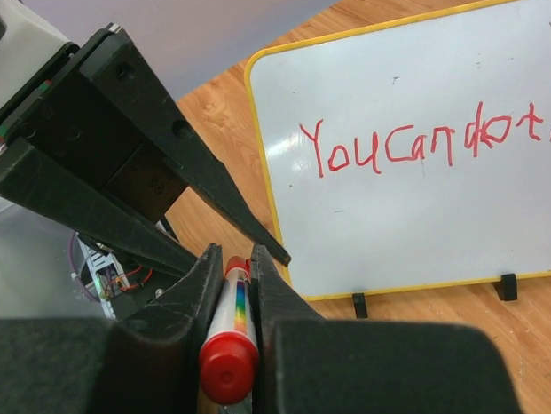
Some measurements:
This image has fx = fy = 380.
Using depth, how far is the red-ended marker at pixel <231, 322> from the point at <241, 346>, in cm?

Somewhere around 1.2 centimetres.

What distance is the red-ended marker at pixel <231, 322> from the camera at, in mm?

It's roughly 82 millimetres from the lens.

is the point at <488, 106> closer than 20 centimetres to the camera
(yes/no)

no

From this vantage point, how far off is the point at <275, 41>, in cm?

The camera is 76.3 centimetres from the point at <275, 41>.

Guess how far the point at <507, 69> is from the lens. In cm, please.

It's 34.4 centimetres away.

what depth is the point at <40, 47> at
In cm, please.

Depth: 13.6 centimetres.

